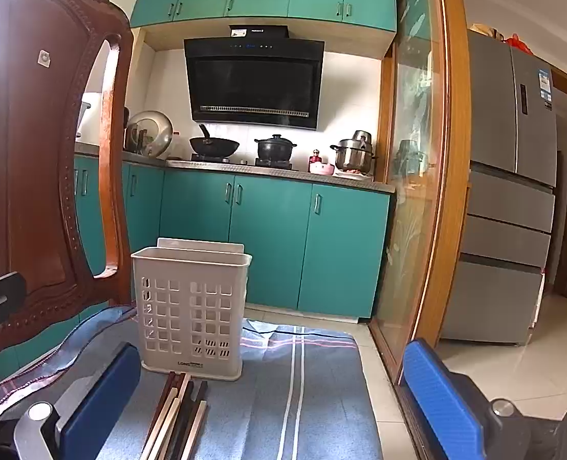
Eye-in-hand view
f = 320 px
Farther one, the spot at pixel (71,314) or the spot at pixel (195,99)?
A: the spot at pixel (195,99)
B: the spot at pixel (71,314)
A
Farther one, the spot at pixel (333,157) or the spot at pixel (234,359)?
A: the spot at pixel (234,359)
B: the spot at pixel (333,157)
B
Farther one, the spot at pixel (277,381) or the spot at pixel (346,41)?
A: the spot at pixel (277,381)
B: the spot at pixel (346,41)
B
Looking at this photo, what's the depth of the spot at pixel (446,413)?
A: 0.073 meters
B: 0.048 meters
A
